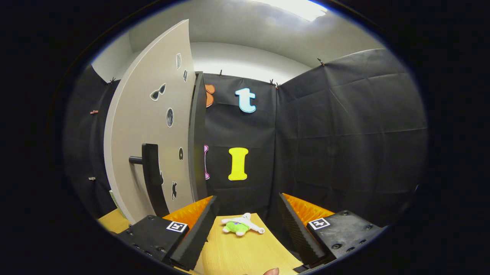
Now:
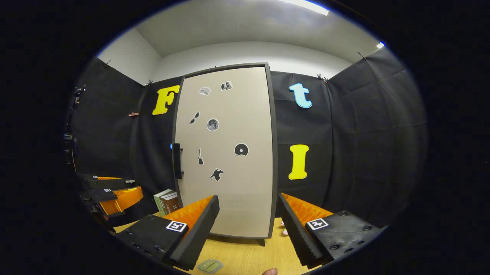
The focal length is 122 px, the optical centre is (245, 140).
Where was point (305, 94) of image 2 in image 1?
[251, 99]
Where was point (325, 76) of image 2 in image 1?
[278, 81]
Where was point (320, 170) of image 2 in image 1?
[261, 173]
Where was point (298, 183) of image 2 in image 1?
[236, 184]
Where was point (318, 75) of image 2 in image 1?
[270, 81]
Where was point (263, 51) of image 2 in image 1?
[222, 54]
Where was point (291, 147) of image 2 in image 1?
[230, 150]
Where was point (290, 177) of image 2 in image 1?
[230, 178]
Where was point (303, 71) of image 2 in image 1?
[256, 76]
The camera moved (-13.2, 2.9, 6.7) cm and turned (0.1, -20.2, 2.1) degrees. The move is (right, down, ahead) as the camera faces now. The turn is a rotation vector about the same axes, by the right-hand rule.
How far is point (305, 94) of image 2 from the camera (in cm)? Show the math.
In image 1: (251, 99)
Lens distortion: too large to triangulate
Depth by eye: about 95.8 cm
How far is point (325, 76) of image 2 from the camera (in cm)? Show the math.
In image 1: (278, 81)
Lens distortion: too large to triangulate
Depth by eye: about 102.7 cm
